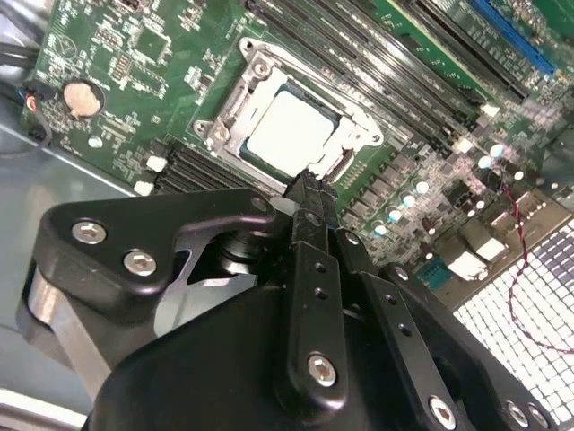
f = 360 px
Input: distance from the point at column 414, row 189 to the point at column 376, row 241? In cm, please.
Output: about 4.9 centimetres
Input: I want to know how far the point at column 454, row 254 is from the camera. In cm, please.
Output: about 24.2 centimetres
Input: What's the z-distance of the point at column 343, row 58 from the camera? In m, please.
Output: about 0.198 metres
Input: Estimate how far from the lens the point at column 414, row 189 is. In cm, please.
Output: about 24.1 centimetres
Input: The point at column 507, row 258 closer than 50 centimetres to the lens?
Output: yep
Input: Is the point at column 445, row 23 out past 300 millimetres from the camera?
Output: nope
